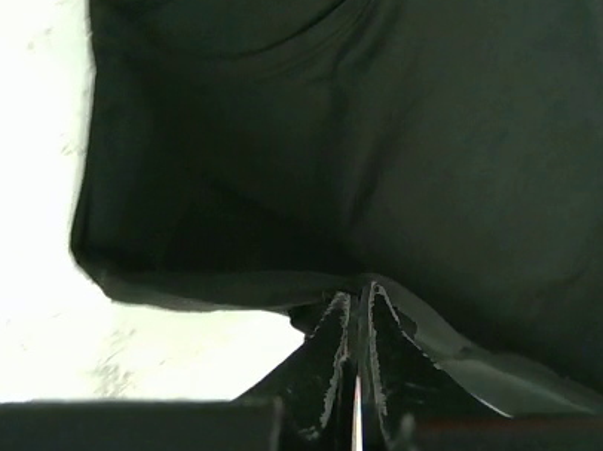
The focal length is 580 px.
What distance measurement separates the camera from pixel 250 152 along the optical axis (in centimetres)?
27.2

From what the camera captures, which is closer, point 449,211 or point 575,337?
point 449,211

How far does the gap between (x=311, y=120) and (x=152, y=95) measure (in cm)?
7.4

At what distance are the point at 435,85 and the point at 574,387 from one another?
273 mm

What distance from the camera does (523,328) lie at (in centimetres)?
39.2

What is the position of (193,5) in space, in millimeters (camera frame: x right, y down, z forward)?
(-43, -90, 242)

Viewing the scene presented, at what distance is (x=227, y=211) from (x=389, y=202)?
9.1 cm

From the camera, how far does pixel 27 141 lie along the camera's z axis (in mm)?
231

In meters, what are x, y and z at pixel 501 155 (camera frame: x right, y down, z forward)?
(0.121, -0.043, 0.342)

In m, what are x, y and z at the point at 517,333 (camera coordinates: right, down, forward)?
(0.150, 0.075, 0.391)

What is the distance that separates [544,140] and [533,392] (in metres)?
0.18

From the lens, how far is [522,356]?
1.314 ft

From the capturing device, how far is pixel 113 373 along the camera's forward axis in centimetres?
27.2

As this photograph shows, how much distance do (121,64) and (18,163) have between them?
5.4 cm

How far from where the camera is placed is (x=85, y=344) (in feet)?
0.86

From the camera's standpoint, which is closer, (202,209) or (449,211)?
(202,209)

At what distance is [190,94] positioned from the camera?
25.3 cm

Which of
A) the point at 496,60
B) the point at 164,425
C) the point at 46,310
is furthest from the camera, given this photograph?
the point at 496,60

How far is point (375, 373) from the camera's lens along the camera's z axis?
9.0 cm

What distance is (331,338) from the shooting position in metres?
0.11

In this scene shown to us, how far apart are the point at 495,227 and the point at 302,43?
17.1 centimetres

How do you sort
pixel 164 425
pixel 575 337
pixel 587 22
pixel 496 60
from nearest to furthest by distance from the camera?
pixel 164 425
pixel 496 60
pixel 587 22
pixel 575 337

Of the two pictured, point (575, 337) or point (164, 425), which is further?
point (575, 337)
